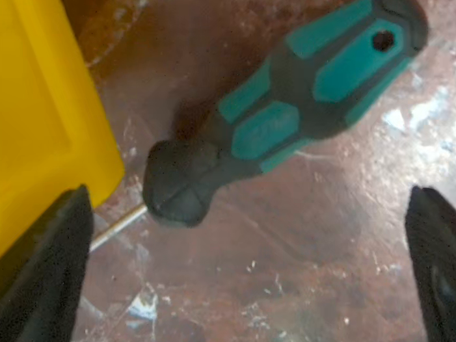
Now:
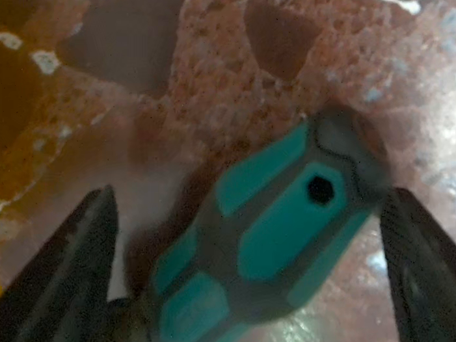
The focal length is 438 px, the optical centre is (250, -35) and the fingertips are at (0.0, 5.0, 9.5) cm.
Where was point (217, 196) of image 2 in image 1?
[290, 46]
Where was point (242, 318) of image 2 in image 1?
[307, 134]
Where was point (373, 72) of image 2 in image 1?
out of view
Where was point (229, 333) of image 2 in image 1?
[292, 146]
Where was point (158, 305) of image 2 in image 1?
[230, 130]
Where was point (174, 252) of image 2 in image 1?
[240, 94]
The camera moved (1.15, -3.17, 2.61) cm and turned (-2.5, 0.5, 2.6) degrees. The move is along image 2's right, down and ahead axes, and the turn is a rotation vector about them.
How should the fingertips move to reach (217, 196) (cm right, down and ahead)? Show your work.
In image 1: (290, 46)
Lens distortion: small
Without the rotation = (290, 46) rotated by (2.5, -0.5, -2.6) degrees = (289, 25)
Disparity in y = 25 - 196 = -171 px
Pixels from centre = 25 - (-35) = 60 px
Depth = (focal length * move down - pixels from centre * move ahead) / disparity = (438 * (-3.17) - 60 * 2.61) / (-171) = (-1388.46 - 156.6) / (-171) = -1545.06 / (-171) = 9.0 cm
Right of the camera: about -0.7 cm
Down from the camera: about 4.5 cm
From the fingertips = (right, down, depth) - fingertips = (-0.7, 4.5, 9.0) - (0.0, 5.0, 9.5) = (-0.7, -0.5, -0.5) cm
Would closing now pinch that exact spot? yes
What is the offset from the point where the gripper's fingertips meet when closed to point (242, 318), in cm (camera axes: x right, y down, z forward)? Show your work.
In image 1: (307, 134)
Lens distortion: small
Without the rotation = (307, 134) rotated by (2.5, -0.5, -2.6) degrees = (309, 110)
Disparity in y = 110 - 318 = -208 px
Pixels from centre = 110 - (-35) = 145 px
Depth = (focal length * move down - pixels from centre * move ahead) / disparity = (438 * (-3.17) - 145 * 2.61) / (-208) = (-1388.46 - 378.45) / (-208) = -1766.91 / (-208) = 8.5 cm
Right of the camera: about -0.1 cm
Down from the camera: about 6.4 cm
From the fingertips = (right, down, depth) - fingertips = (-0.1, 6.4, 8.5) - (0.0, 5.0, 9.5) = (-0.1, 1.4, -1.0) cm
Would closing now pinch that exact spot? yes
